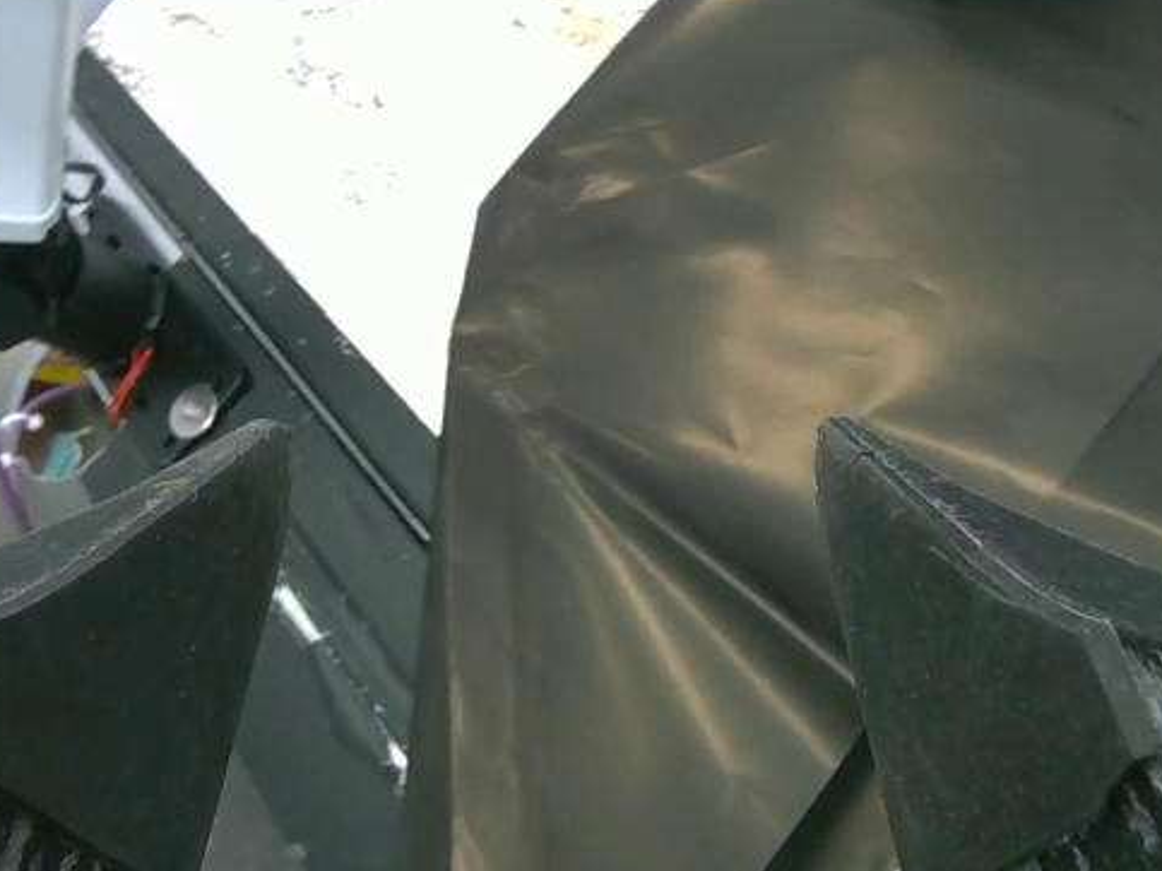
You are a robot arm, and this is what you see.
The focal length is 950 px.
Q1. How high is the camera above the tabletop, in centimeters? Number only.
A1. 36.6

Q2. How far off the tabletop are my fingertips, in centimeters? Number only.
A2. 23.4

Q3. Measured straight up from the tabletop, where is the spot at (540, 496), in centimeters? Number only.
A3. 1.8

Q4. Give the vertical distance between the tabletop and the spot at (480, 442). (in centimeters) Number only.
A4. 2.1

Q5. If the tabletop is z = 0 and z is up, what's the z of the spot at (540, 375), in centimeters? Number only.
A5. 1.7

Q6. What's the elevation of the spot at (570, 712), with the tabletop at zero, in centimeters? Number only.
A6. 0.0

